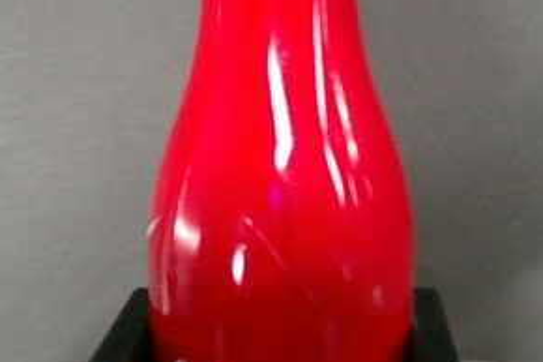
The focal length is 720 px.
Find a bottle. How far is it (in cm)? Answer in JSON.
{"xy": [281, 224], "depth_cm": 11.0}
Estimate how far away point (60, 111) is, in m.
0.189
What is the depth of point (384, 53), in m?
0.181
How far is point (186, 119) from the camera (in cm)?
11.9
